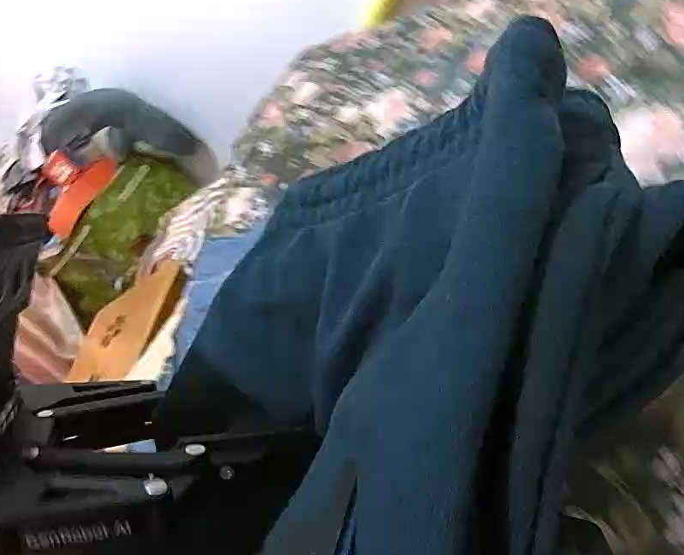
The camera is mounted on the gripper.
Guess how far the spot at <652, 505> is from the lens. About 6.1 in
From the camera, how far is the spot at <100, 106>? About 61.0 in
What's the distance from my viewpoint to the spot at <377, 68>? About 25.4 in
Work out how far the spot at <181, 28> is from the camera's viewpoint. About 58.7 in
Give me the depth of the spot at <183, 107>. About 67.1 in
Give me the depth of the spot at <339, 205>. About 7.4 in
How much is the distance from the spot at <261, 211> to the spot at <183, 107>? About 47.8 in
